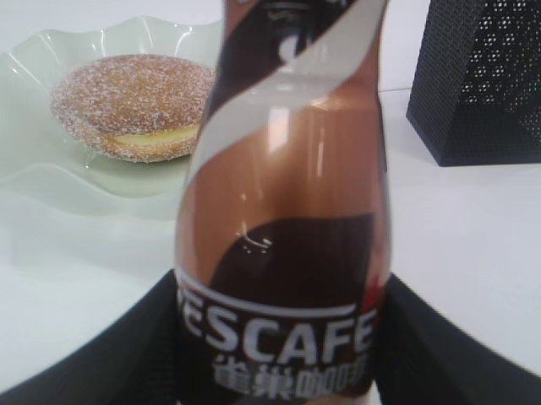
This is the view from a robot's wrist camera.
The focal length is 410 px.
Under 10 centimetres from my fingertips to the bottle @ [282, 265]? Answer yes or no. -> yes
